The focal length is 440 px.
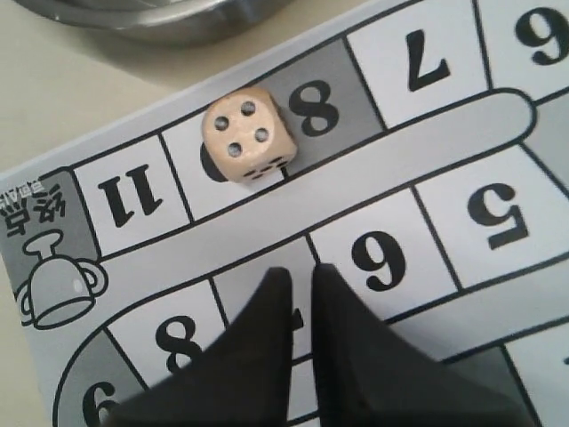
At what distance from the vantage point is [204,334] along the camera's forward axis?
0.186 meters

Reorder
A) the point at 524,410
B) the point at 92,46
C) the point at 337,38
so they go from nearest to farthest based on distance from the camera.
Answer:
the point at 524,410
the point at 337,38
the point at 92,46

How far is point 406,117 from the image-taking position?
0.179 metres

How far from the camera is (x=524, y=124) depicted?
0.170 m

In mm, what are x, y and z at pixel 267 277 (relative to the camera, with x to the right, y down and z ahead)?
(-4, 20, 108)

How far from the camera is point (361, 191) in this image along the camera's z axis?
0.590 feet

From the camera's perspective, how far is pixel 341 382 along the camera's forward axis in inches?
2.47

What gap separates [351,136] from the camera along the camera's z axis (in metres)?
0.183

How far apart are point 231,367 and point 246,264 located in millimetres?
118

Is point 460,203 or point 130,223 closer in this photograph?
point 460,203

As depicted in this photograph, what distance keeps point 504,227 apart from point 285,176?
3.44 inches

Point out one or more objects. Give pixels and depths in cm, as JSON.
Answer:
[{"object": "die", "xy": [247, 135], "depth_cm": 16.2}]

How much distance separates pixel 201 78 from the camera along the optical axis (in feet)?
0.653

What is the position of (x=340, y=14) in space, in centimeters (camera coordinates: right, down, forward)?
(2.4, -7.8, 18.9)

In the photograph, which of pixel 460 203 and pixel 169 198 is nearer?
pixel 460 203

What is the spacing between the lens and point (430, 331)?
169mm

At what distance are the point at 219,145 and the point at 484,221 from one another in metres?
0.105

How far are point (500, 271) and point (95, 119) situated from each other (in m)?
0.187
